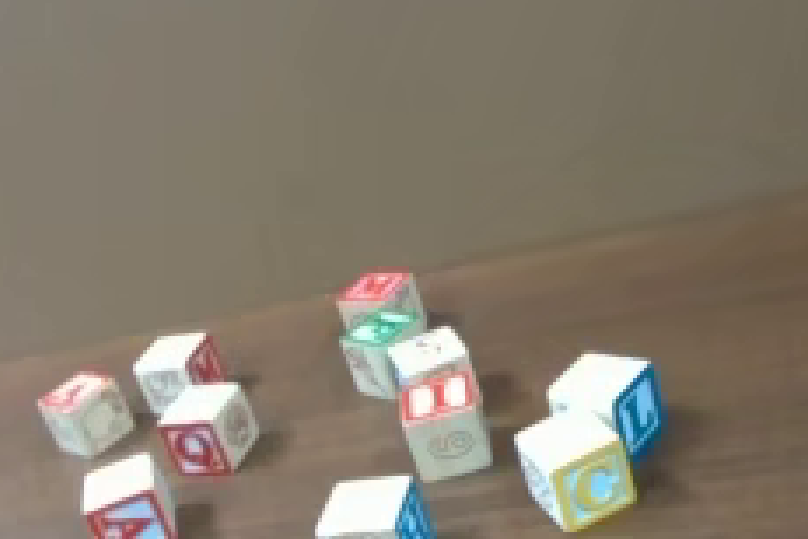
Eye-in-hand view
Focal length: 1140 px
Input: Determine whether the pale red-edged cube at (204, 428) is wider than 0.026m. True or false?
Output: True.
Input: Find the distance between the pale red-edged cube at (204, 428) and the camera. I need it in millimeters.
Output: 501mm.
